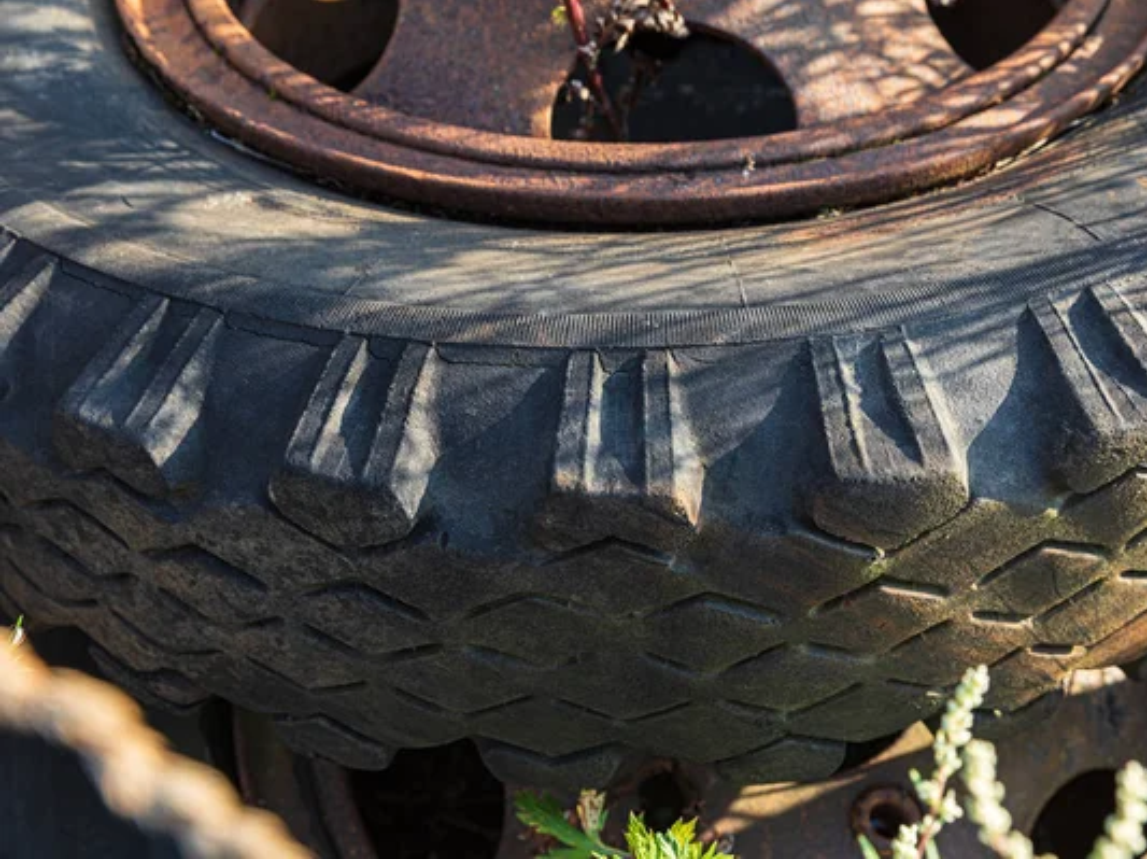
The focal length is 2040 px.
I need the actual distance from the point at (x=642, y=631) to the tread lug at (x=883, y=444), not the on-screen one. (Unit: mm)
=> 139
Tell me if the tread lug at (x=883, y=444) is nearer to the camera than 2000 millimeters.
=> Yes.
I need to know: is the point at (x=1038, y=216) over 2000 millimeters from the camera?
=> No.
